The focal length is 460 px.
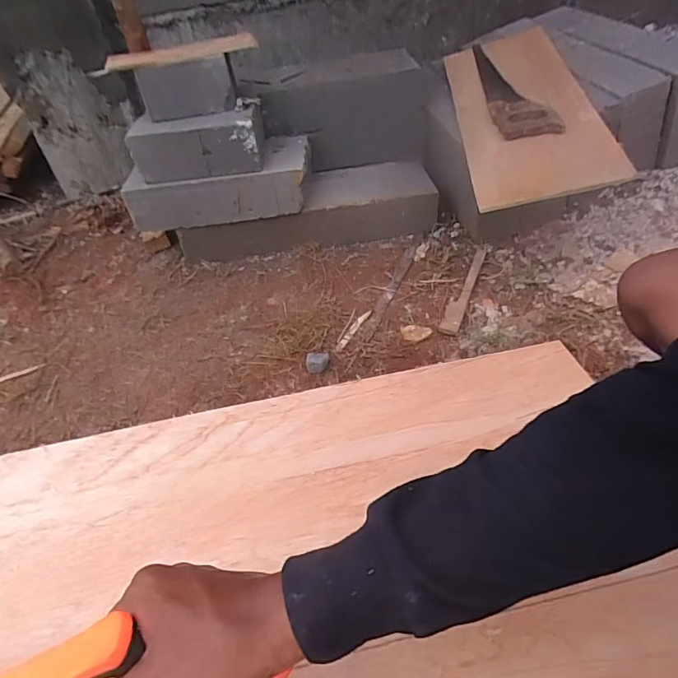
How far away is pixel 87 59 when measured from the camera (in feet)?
3.968

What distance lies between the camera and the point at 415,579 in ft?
0.777

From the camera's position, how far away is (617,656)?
32.2 cm

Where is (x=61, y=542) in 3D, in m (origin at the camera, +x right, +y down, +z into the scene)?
(-0.240, 0.176, 0.400)

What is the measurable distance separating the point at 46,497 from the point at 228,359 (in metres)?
0.425

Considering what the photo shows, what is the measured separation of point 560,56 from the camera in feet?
3.381

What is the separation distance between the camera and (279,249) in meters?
1.063

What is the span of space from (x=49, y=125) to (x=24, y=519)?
3.962 ft

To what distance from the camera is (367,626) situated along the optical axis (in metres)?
0.248

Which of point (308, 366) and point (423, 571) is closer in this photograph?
point (423, 571)

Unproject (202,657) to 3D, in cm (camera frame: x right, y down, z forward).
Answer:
(-6.7, 15.6, 22.7)

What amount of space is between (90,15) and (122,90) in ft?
0.545

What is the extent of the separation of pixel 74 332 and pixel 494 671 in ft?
3.014

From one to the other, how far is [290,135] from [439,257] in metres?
0.448

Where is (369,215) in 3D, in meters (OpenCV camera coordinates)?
(0.066, -0.274, 1.023)

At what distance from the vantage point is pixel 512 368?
1.677 ft

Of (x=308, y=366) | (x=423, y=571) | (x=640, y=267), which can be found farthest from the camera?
(x=308, y=366)

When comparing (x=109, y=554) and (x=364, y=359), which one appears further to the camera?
(x=364, y=359)

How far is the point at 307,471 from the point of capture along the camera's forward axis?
43.8 centimetres

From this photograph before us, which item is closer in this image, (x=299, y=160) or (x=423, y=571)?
(x=423, y=571)

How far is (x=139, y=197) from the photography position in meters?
0.932

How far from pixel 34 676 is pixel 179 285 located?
2.784 ft

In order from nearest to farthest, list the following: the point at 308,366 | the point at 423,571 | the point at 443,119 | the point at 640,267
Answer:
the point at 423,571 < the point at 640,267 < the point at 308,366 < the point at 443,119
